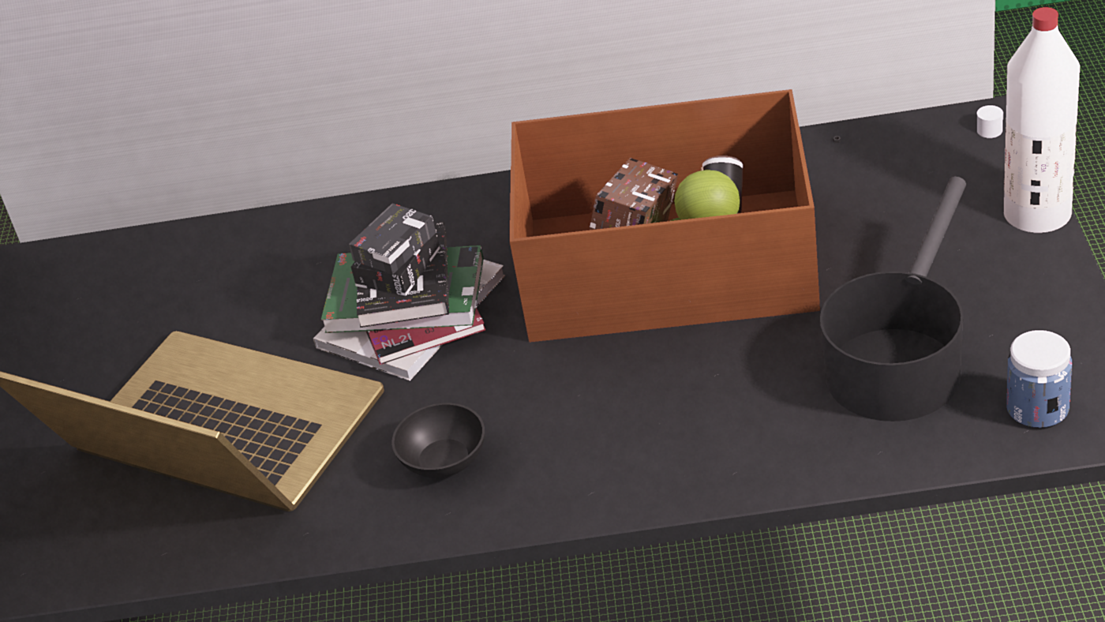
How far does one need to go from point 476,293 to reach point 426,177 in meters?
0.540

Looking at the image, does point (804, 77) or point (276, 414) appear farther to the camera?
point (804, 77)

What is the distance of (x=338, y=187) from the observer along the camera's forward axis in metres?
2.998

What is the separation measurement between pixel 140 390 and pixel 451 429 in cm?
44.2

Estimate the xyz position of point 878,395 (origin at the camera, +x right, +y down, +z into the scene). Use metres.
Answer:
(0.388, 0.101, 2.239)

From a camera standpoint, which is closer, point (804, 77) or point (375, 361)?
point (375, 361)

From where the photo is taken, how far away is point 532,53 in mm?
2859

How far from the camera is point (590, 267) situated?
2380mm

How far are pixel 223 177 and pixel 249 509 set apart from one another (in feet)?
2.707

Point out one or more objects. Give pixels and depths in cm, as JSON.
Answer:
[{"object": "cylinder", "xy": [990, 121], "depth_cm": 263.9}]

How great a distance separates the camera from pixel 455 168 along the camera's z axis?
117.68 inches

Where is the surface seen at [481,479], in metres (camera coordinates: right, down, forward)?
(-0.086, 0.205, 2.283)

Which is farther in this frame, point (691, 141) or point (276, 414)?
point (691, 141)

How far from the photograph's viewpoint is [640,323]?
2.442 m

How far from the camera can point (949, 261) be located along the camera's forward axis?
246.9cm

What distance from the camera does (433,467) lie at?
2.304 metres

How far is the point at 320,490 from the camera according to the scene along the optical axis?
7.568 feet

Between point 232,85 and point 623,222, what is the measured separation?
0.762m
